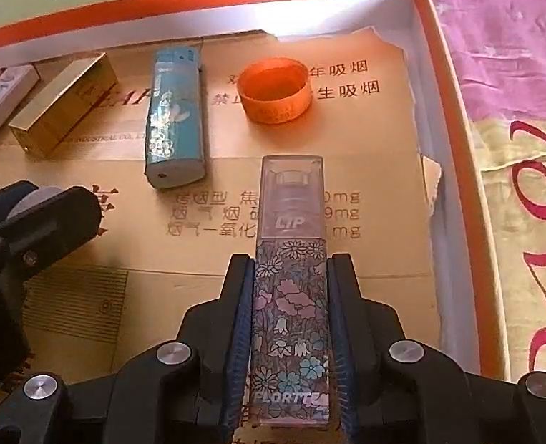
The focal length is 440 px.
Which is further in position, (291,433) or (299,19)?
(299,19)

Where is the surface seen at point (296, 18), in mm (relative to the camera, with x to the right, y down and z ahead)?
(11, -99, 199)

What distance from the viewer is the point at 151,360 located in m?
0.081

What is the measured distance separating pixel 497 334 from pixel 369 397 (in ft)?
0.128

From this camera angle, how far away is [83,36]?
220 mm

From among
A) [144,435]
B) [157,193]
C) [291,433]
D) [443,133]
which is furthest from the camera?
[157,193]

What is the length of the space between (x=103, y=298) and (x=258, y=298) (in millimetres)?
63

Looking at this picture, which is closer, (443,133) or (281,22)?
(443,133)

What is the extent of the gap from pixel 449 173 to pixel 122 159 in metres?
0.128

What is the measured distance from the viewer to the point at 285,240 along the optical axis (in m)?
0.124

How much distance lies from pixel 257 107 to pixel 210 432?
0.126m

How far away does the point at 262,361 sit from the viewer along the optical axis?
0.358 ft

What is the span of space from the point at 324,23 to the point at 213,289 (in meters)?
0.138

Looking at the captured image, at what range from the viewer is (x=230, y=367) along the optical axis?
8.3cm

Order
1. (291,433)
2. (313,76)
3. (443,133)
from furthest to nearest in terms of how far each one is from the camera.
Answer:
(313,76) → (443,133) → (291,433)

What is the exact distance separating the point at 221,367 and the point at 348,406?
25mm

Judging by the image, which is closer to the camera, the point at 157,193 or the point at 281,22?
the point at 157,193

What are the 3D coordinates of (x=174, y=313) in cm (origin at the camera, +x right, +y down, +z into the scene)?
(-3.2, 3.0, 14.0)

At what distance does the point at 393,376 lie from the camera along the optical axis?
0.078 m

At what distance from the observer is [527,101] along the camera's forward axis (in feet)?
0.544

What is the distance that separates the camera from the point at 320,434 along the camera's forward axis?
0.381ft

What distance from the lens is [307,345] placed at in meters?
0.110

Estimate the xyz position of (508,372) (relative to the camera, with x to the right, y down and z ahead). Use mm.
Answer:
(54, 37, 89)
